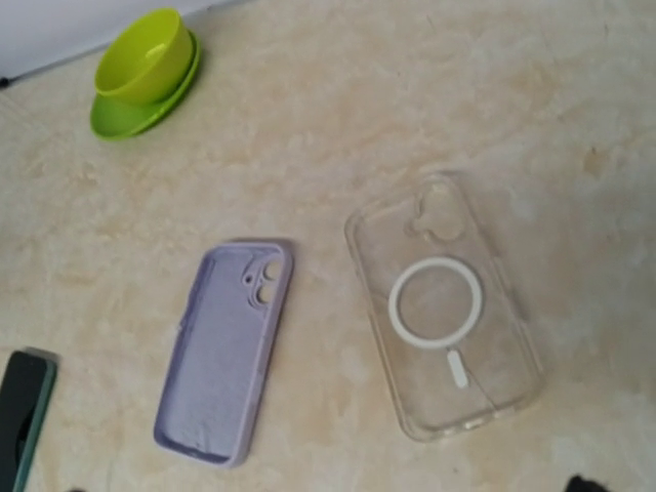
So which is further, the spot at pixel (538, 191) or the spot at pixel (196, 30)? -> The spot at pixel (196, 30).
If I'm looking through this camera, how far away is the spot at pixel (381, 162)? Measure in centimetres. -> 35.9 cm.
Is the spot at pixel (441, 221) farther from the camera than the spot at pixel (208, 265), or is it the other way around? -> The spot at pixel (208, 265).
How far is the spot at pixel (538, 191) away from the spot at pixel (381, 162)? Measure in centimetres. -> 11.0 cm.
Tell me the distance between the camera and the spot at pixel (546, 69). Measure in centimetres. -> 33.2 cm.
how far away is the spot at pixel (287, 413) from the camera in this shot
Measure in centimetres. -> 30.8 cm.
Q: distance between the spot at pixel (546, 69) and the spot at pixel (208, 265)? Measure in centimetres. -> 27.9 cm.
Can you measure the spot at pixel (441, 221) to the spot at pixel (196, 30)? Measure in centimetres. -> 39.3 cm.
